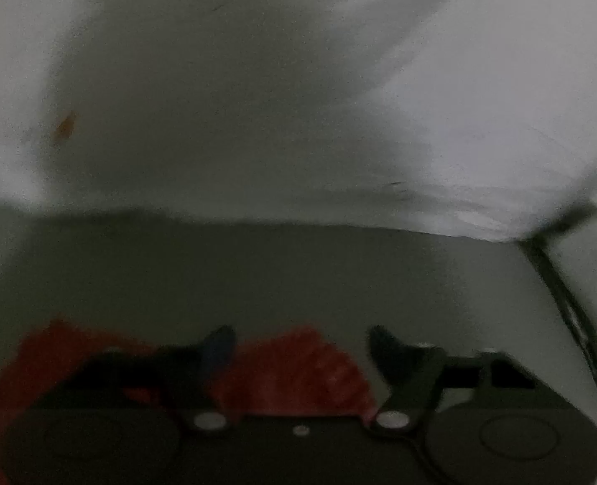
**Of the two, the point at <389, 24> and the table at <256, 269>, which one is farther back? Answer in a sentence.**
Out of the point at <389, 24> and the table at <256, 269>, the one further from the camera is the table at <256, 269>.

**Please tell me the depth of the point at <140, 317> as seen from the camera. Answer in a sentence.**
Relative to the camera, the point at <140, 317> sits at a depth of 0.278 metres.

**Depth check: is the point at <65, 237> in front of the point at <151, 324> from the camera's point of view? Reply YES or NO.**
NO

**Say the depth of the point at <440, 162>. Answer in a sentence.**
The camera sees the point at <440, 162> at a depth of 0.319 metres.

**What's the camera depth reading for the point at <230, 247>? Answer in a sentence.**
By my estimate, the point at <230, 247> is 0.359 metres from the camera.

